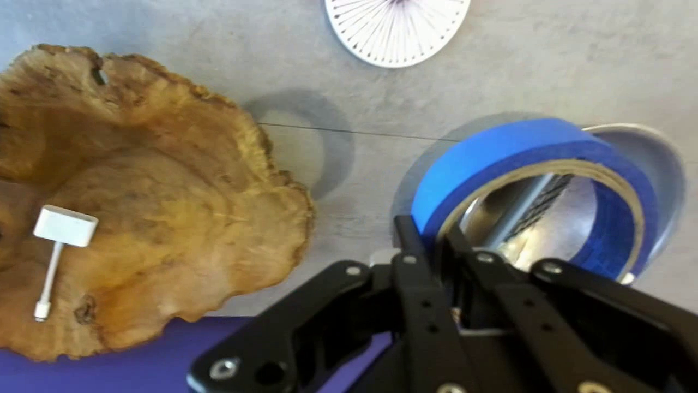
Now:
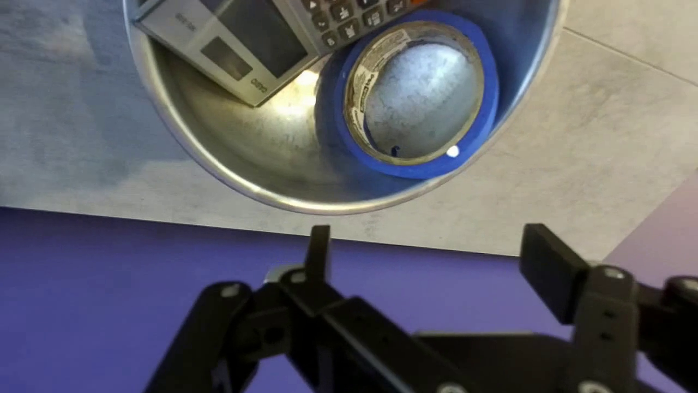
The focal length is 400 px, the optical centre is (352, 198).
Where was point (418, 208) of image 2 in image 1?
hidden
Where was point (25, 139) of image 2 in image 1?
hidden
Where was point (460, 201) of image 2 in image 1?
hidden
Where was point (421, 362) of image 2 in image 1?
on the gripper
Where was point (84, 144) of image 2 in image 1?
hidden
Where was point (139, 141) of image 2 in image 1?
hidden
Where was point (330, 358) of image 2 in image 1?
on the gripper
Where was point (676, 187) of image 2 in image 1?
out of view
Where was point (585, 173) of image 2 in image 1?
out of view
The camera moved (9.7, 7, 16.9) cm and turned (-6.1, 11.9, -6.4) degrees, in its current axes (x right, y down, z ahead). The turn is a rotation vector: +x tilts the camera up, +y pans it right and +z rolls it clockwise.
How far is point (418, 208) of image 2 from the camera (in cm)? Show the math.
Same point in image 1: hidden, so can't triangulate
Estimated depth ≈ 37.5 cm
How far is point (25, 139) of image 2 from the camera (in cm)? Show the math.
Same point in image 1: hidden, so can't triangulate
Estimated depth ≈ 25.1 cm
